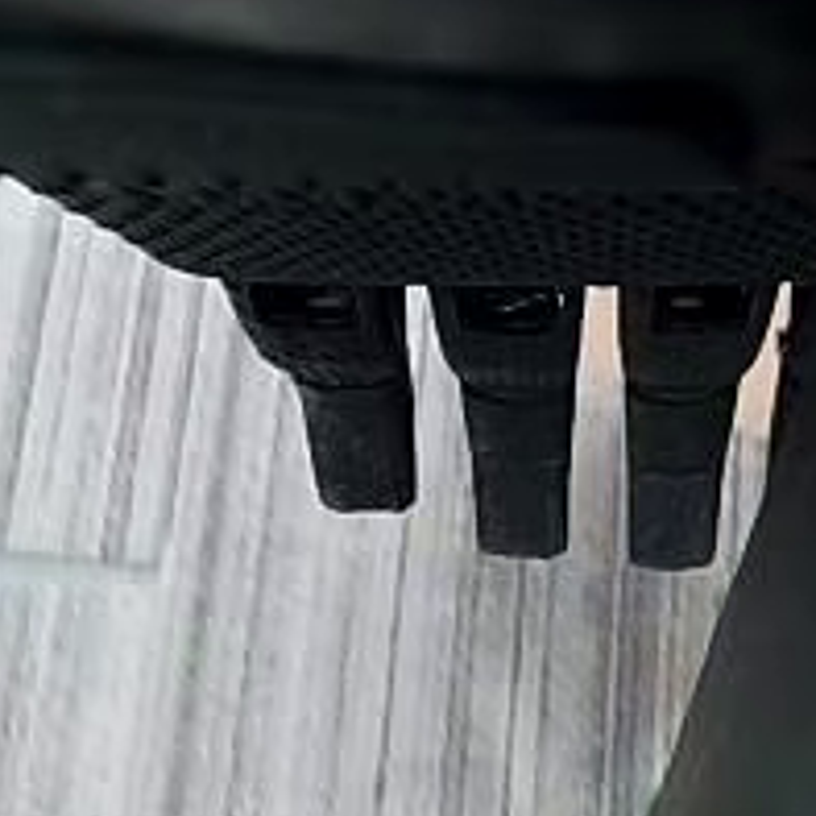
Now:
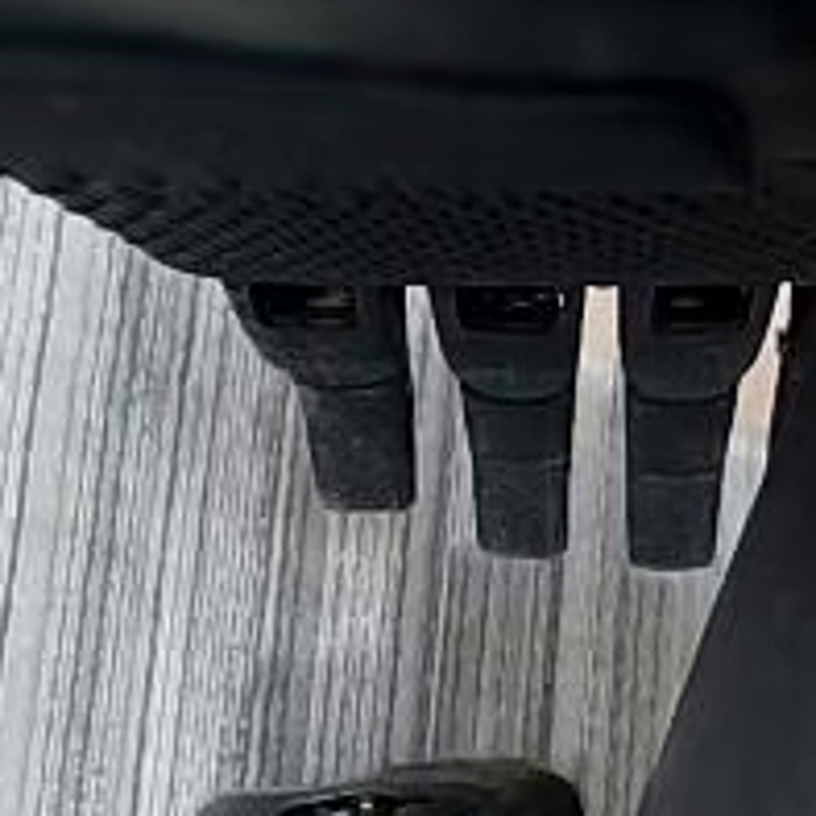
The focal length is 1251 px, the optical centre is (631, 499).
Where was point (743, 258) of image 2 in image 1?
on the gripper
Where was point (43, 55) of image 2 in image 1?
on the gripper
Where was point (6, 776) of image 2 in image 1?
out of view
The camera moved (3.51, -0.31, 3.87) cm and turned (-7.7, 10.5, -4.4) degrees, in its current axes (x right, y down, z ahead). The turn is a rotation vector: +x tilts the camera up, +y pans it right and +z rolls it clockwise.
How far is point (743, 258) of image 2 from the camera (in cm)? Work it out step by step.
In image 1: it moves with the camera, so can't triangulate
Estimated depth: about 8.8 cm
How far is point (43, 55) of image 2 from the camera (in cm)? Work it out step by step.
In image 1: it moves with the camera, so can't triangulate
Estimated depth: about 5.4 cm
